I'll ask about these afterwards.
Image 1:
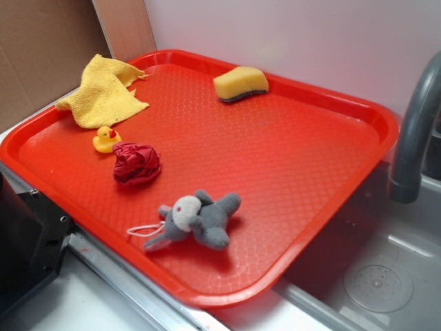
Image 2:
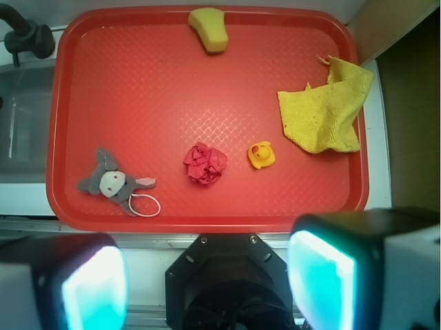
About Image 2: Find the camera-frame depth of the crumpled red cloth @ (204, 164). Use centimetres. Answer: 26.6
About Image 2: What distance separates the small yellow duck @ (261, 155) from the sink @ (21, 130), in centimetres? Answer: 34.7
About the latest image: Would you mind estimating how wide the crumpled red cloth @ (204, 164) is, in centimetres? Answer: 4.8
